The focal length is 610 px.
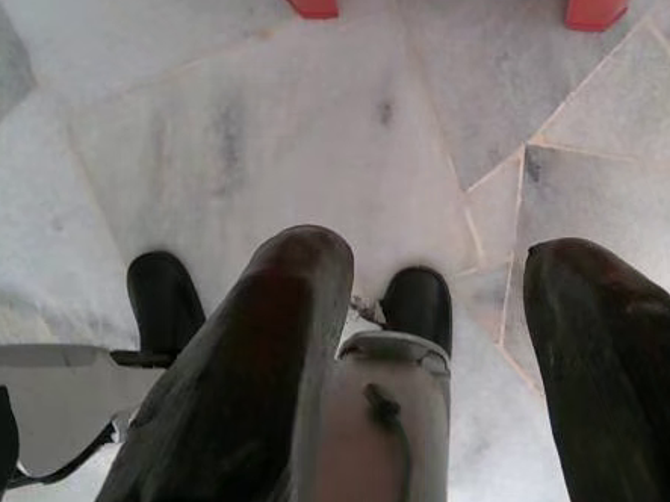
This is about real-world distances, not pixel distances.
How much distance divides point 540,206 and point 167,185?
403 millimetres

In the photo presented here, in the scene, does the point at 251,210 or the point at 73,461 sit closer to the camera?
the point at 73,461

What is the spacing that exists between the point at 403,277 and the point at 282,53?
0.885ft

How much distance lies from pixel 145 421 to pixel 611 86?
622 mm

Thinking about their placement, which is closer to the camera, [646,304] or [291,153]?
[646,304]

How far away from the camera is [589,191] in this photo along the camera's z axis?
598 millimetres

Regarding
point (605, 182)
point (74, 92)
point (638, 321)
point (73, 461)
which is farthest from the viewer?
point (74, 92)

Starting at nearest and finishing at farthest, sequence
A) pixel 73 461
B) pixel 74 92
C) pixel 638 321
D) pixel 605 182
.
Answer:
pixel 638 321, pixel 73 461, pixel 605 182, pixel 74 92

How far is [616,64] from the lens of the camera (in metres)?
0.579

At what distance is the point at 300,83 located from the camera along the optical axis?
25.22 inches

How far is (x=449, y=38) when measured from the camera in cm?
60.6

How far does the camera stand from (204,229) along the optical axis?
0.678m

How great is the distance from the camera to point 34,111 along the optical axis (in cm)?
70.2

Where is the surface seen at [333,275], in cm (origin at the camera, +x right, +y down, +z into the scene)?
(0.0, 0.4, 9.3)

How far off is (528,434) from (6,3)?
74.3 centimetres

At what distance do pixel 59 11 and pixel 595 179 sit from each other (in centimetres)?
60.9

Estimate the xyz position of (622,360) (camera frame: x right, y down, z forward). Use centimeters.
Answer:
(3.1, 1.2, 6.4)

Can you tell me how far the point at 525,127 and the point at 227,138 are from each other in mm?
317

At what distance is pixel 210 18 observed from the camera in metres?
0.652

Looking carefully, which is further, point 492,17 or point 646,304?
point 492,17

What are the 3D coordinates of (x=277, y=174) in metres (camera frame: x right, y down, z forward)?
(-0.061, -0.083, 0.656)

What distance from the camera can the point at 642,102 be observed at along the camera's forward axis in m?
0.578

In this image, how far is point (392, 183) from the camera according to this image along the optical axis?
0.634m
